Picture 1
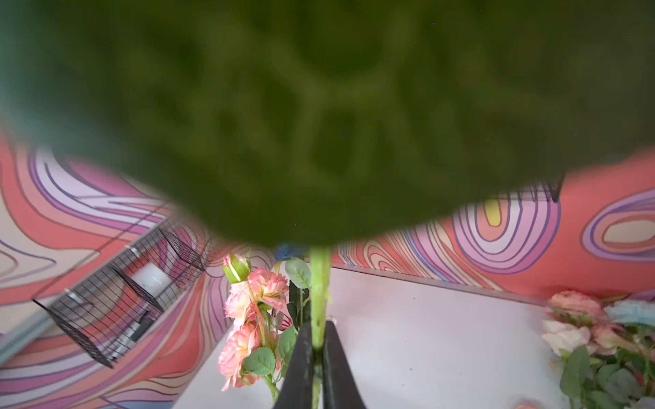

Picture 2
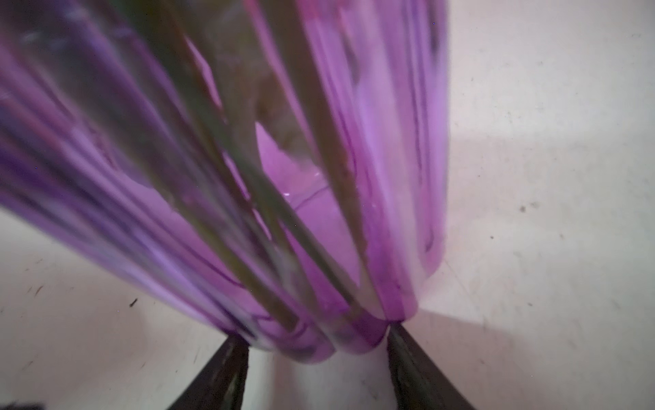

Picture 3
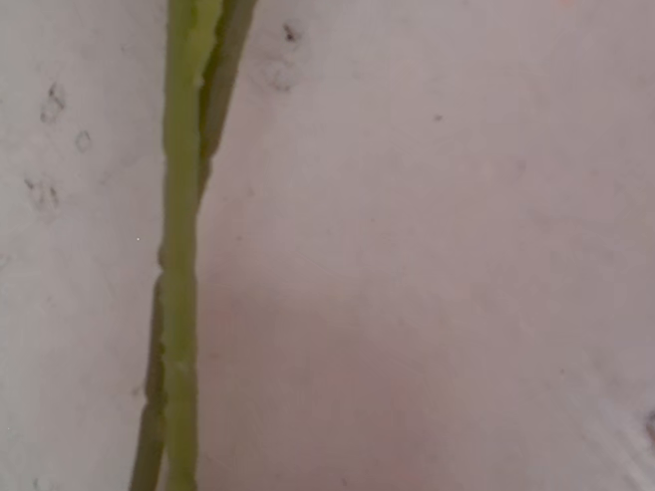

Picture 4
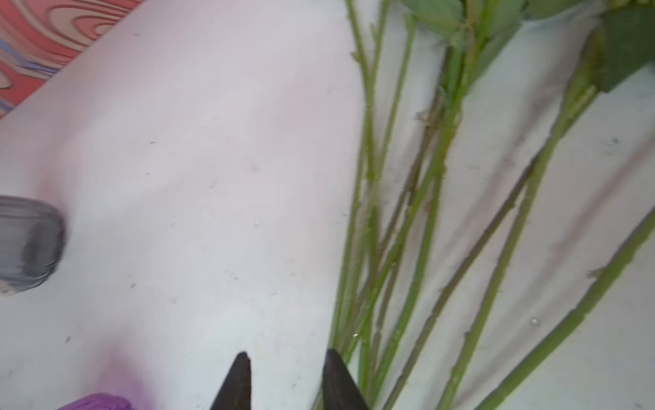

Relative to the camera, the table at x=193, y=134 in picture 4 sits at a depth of 30 centimeters.
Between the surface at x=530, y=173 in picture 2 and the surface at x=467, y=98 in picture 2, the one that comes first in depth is the surface at x=530, y=173 in picture 2.
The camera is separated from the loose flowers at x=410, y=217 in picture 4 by 21 centimeters.
